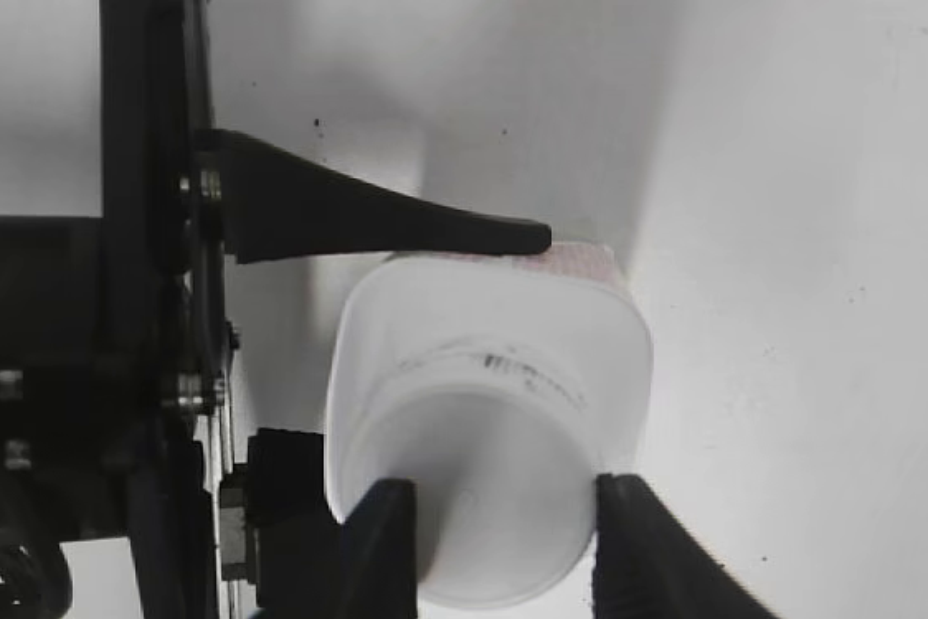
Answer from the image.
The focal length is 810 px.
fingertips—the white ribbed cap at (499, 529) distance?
0.3 cm
